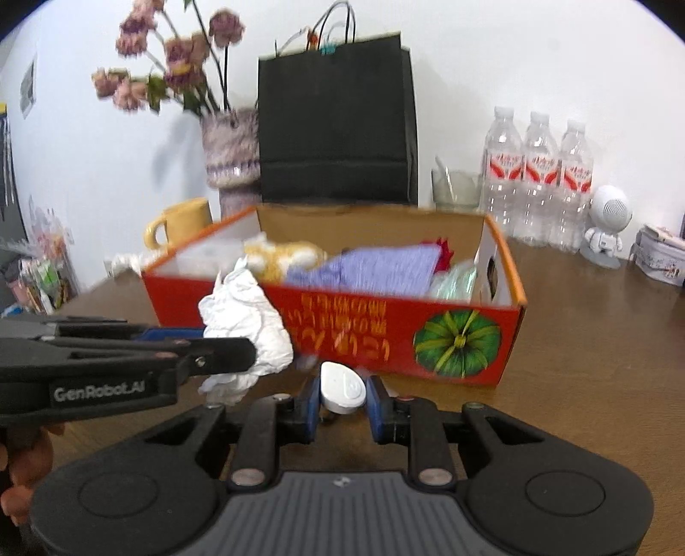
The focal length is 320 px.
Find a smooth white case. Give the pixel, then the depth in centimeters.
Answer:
[342,386], 13.1 centimeters

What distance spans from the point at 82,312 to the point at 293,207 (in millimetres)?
366

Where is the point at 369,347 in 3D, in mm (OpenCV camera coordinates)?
(18, 28, 227)

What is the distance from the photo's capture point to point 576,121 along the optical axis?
341mm

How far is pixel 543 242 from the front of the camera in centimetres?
46.7

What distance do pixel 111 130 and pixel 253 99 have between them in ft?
2.028

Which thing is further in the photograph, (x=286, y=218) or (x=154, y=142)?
(x=154, y=142)

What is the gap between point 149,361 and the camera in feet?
0.288

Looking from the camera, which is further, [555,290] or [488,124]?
[488,124]

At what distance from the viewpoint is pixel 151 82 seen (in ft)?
1.352

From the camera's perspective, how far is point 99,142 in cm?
75.8

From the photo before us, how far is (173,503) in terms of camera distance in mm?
43

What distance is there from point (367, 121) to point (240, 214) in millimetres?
228

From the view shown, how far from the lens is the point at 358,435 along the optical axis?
0.632 feet

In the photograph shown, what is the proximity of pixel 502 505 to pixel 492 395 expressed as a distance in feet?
0.617

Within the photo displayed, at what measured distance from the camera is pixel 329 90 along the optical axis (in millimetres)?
404

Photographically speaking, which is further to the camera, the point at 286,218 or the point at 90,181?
the point at 90,181

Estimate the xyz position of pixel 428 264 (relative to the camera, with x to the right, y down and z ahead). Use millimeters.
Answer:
(67, -35, 246)
